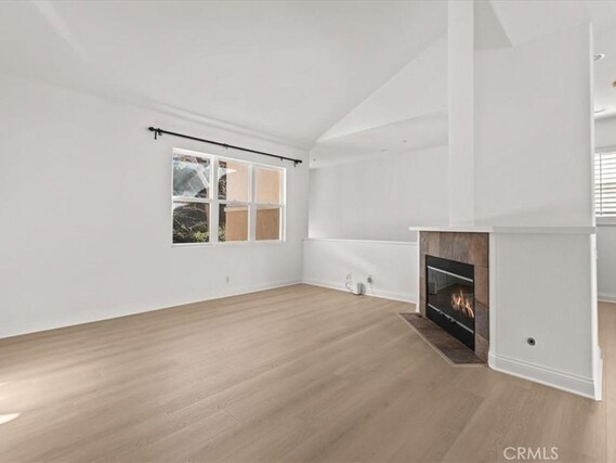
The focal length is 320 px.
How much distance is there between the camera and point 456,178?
311 centimetres

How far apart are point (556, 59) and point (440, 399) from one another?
265 cm

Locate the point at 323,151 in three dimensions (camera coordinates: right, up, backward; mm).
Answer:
(305, 1598, -6407)

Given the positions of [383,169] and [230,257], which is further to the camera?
[383,169]

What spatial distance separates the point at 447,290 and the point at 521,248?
106 centimetres

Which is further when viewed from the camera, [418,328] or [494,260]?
[418,328]

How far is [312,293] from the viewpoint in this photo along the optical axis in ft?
17.0

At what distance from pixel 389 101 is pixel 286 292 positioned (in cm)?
331

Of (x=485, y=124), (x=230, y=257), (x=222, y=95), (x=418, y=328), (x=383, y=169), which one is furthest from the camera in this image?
(x=383, y=169)

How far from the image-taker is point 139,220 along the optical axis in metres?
4.03

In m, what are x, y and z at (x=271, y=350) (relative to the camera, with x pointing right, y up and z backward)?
(-0.31, -1.02, -2.76)

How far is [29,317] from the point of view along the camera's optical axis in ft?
10.7

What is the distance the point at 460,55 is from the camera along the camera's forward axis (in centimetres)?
307

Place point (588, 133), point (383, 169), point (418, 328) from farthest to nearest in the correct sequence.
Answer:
point (383, 169) > point (418, 328) > point (588, 133)

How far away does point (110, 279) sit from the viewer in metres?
3.79

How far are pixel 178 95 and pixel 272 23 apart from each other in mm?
1451

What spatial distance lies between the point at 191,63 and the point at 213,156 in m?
1.51

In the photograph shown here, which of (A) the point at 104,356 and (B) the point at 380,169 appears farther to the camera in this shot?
(B) the point at 380,169

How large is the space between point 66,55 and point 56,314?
2575 mm

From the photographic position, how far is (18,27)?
271 centimetres

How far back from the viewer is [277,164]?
5765 mm

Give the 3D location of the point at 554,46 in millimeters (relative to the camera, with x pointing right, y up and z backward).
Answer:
(1910, 1432, -2465)

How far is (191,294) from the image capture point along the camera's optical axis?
4528 mm
